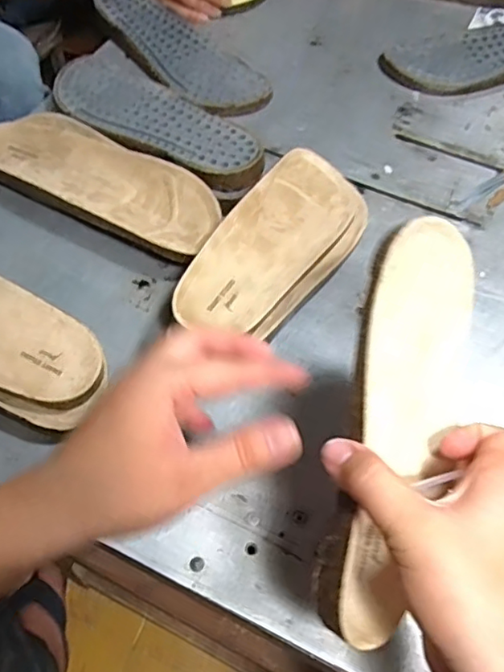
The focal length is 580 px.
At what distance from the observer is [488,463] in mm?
315

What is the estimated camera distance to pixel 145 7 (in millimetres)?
793

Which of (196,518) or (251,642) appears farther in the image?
(251,642)

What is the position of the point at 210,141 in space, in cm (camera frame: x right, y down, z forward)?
(-4.4, -20.2, 61.5)

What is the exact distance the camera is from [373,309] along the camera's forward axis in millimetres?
336

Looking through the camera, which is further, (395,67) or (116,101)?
(395,67)

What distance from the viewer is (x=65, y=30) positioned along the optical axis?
112.8cm

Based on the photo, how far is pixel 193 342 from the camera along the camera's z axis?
0.379 m

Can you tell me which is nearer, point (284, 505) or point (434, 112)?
point (284, 505)

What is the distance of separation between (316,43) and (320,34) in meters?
0.023

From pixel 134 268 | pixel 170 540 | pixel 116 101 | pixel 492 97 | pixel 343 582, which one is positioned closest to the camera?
pixel 343 582

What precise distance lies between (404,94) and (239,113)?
210 mm

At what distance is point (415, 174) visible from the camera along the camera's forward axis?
2.182ft

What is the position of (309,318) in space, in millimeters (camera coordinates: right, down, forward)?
(54, -16, 556)

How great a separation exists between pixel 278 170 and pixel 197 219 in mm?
97

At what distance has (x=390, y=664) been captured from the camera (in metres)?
0.393

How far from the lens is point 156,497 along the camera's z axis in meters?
0.303

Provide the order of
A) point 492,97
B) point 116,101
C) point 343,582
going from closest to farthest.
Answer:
point 343,582 → point 116,101 → point 492,97

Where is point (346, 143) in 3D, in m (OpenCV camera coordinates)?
(0.109, -0.223, 0.694)

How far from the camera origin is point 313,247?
1.801ft

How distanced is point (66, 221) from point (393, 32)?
522 millimetres

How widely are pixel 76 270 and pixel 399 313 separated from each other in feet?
1.118

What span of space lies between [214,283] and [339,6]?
56.1cm
